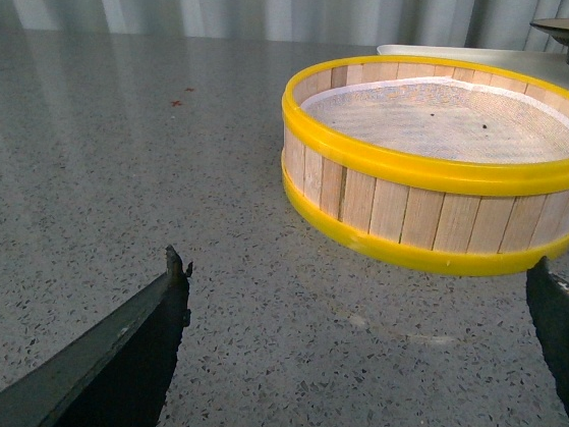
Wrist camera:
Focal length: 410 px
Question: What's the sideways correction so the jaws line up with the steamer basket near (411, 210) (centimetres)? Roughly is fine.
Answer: Should be 4 centimetres to the right.

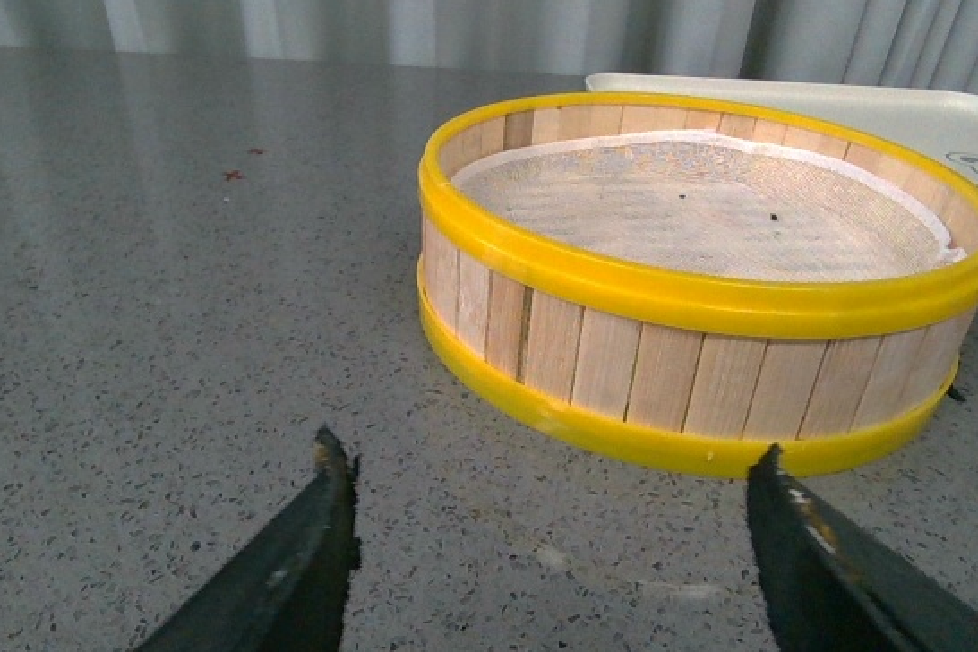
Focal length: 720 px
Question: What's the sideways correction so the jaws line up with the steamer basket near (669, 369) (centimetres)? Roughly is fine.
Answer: Should be 5 centimetres to the right.

